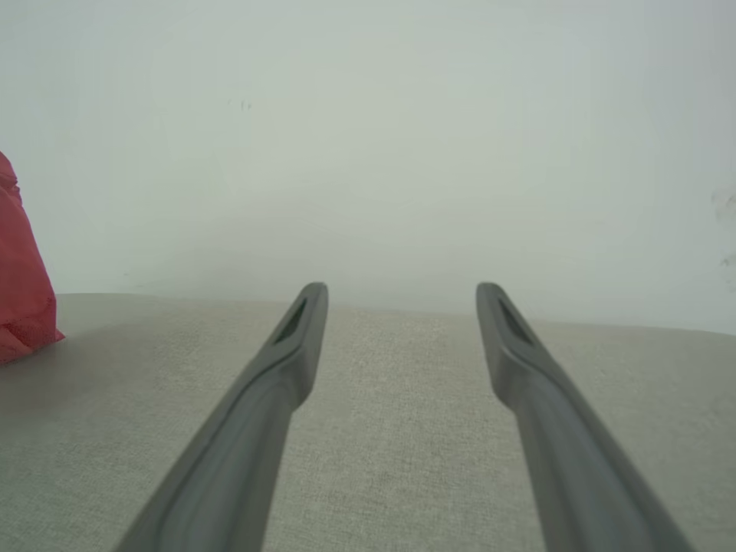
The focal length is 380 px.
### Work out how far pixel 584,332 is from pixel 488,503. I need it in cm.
25.4

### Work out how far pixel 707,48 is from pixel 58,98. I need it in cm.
102.8

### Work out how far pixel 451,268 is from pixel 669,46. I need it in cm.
41.8

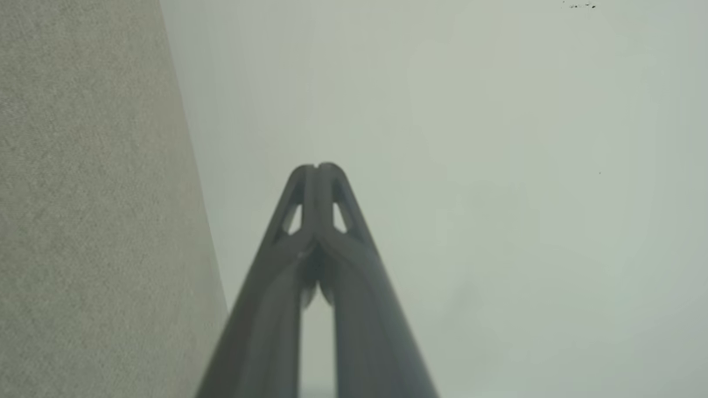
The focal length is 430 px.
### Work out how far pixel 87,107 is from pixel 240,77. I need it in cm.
41.7

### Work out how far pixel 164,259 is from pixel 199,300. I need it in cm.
10.0

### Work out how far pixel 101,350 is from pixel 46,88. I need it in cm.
15.6

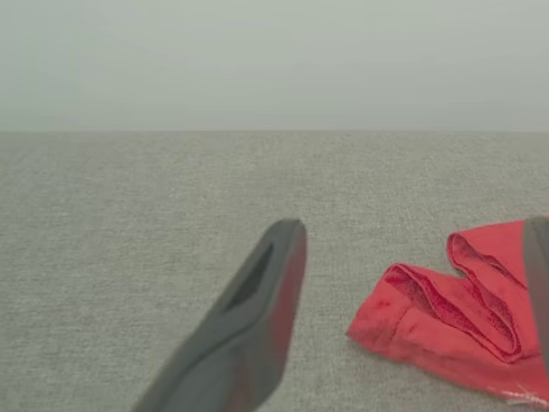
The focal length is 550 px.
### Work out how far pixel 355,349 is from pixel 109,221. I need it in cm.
16.8

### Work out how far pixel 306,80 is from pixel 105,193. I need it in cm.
31.4

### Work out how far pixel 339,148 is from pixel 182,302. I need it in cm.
18.8

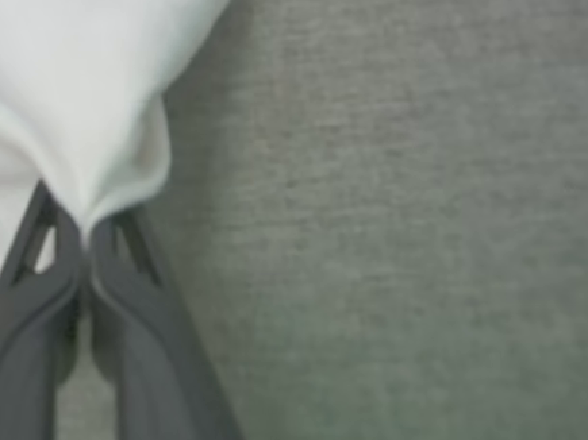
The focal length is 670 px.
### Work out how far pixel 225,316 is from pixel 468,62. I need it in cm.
6.6

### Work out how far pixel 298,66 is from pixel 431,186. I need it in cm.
3.4

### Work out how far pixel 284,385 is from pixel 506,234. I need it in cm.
4.4

